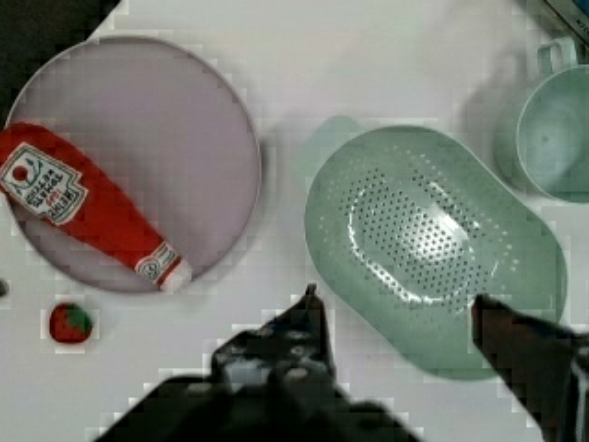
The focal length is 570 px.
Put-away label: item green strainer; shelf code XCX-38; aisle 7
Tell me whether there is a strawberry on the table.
Yes, there is.
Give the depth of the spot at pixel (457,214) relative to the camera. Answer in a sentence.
The spot at pixel (457,214) appears at a camera distance of 51.6 centimetres.
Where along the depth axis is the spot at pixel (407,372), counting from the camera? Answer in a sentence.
In this image, the depth of the spot at pixel (407,372) is roughly 56.8 centimetres.
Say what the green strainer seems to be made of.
It seems to be made of plastic.
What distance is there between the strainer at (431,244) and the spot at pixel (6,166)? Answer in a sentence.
The actual distance between the strainer at (431,244) and the spot at pixel (6,166) is close to 38.0 centimetres.
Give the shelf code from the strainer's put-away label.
The shelf code is XCX-38.
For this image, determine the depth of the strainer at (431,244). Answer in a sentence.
Looking through the camera, the strainer at (431,244) is about 52.7 centimetres away.
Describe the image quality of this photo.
The photo is low in resolution, with blocky compression marks around many edges.
